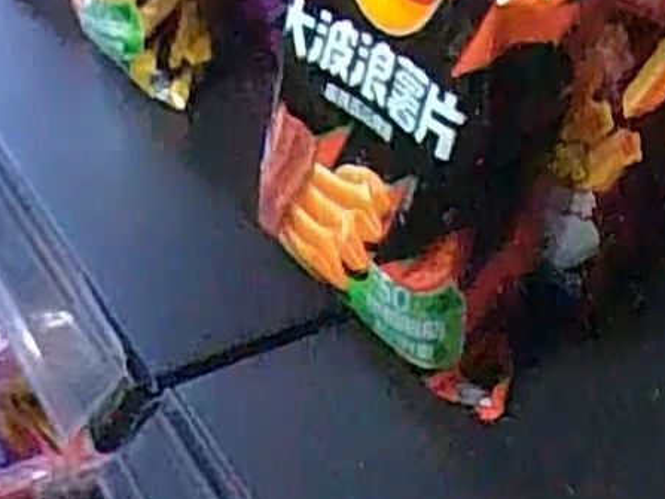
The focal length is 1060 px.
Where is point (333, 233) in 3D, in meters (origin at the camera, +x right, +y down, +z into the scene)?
(0.001, -0.007, 0.429)

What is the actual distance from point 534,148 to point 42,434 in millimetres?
507

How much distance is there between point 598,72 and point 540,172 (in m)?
0.044

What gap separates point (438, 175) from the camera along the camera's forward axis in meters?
0.374

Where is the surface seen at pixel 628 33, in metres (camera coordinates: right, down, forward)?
(0.111, -0.081, 0.387)

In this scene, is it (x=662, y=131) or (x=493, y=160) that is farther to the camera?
(x=662, y=131)

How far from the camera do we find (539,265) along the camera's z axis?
413 millimetres

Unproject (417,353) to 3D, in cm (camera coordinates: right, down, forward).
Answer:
(3.3, 4.0, 40.7)

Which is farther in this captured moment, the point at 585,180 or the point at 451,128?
the point at 585,180

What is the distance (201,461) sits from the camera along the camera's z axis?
0.416 meters

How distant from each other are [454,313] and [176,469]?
0.124 metres

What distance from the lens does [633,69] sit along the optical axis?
39.8 cm

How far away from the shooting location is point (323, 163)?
1.415 ft

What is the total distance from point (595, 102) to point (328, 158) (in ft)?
0.358

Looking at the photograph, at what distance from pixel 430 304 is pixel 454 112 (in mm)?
77

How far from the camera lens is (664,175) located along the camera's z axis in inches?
17.49

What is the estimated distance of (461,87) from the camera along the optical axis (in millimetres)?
354

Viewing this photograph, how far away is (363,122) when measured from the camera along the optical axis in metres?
0.407

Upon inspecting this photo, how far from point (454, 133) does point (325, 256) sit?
3.76 inches

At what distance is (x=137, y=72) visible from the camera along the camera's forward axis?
24.33 inches
